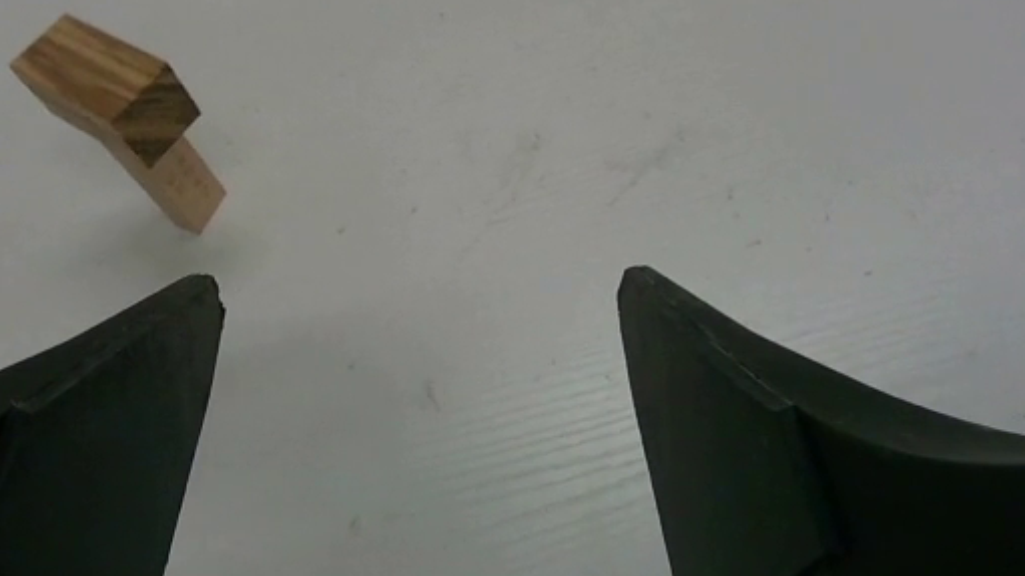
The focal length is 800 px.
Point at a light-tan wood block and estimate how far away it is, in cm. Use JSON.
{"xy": [97, 81], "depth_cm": 28.1}
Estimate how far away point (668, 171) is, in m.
0.341
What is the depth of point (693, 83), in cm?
36.3
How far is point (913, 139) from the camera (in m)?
0.329
